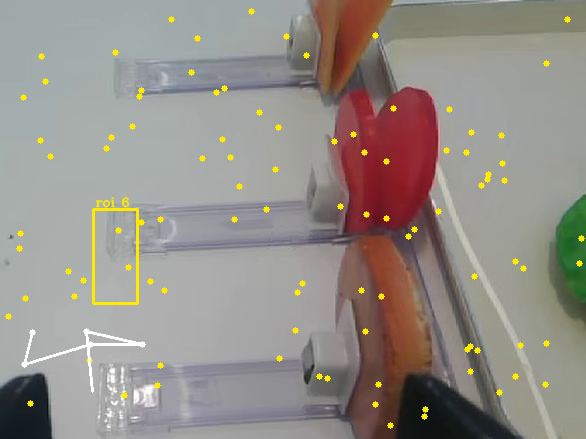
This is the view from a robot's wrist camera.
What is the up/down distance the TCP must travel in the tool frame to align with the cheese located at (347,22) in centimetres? 6.2 cm up.
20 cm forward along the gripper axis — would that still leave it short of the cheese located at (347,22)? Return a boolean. True
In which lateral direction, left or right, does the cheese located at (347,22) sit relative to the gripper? Right.
